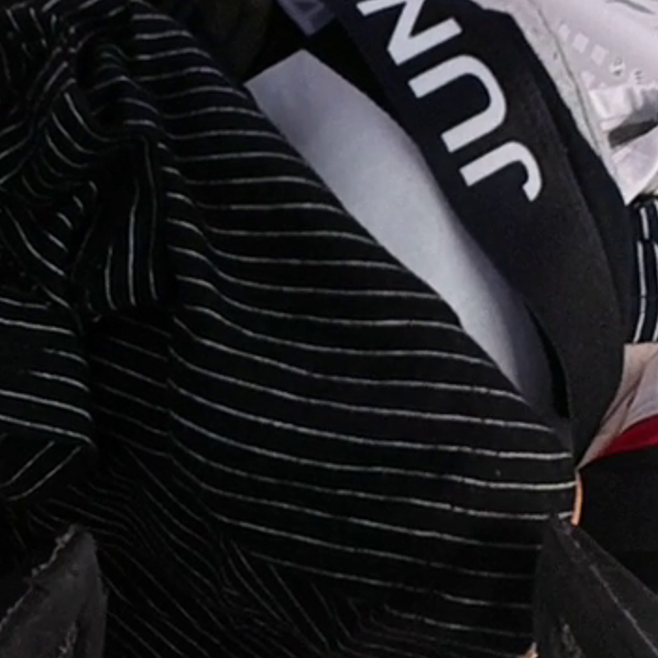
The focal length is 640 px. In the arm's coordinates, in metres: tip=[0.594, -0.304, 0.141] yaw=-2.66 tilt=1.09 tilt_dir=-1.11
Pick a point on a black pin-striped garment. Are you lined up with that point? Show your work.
Black pin-striped garment: pixel (210, 360)
Where the gripper would land if lowered vertically: (319, 562)
Offset right in the image ≈ -0.019 m
Offset up in the image ≈ 0.033 m
Image right, in the arm's axes = (cos(yaw), sin(yaw)) = (cos(-2.66), sin(-2.66)) = (-0.886, -0.463)
Image up, in the arm's axes = (-sin(yaw), cos(yaw)) = (0.463, -0.886)
Move = offset right × image right + offset up × image up = -0.019 × (-0.886, -0.463) + 0.033 × (0.463, -0.886) = (0.032, -0.020) m
Target = tip + move = (0.594, -0.304) + (0.032, -0.020) = (0.626, -0.324) m
Length of the move = √(0.032² + (-0.020)²) = 0.038 m
Lined up (within 0.02 m)? 0.038 ≥ 0.02, so no
